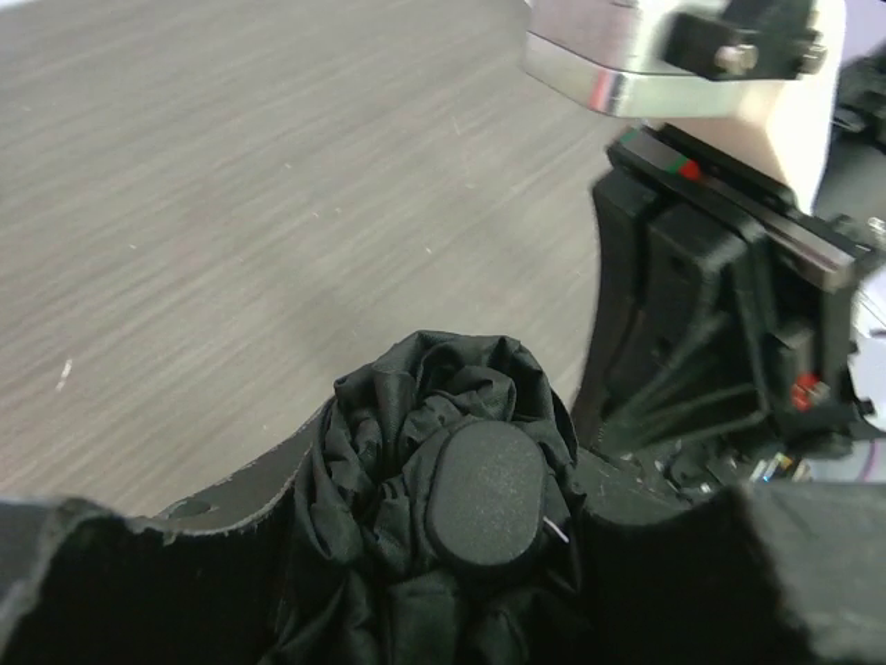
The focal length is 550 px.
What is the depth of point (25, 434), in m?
0.368
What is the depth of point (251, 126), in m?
0.509
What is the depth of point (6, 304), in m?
0.393
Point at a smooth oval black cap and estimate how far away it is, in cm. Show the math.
Position in the image: (485, 518)
Edges: (478, 575), (495, 421)
Apparent span = sqrt((495 - 478)^2 + (575 - 421)^2) = 155 px
Physical span: about 2.2 cm
Depth = focal length * physical span / apparent span = 550 * 2.2 / 155 = 7.8 cm
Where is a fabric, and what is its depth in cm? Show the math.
Position in the image: (374, 599)
Edges: (295, 498), (583, 498)
Apparent span = 583 - 295 = 288 px
Physical span: about 4.2 cm
Depth = focal length * physical span / apparent span = 550 * 4.2 / 288 = 8.0 cm
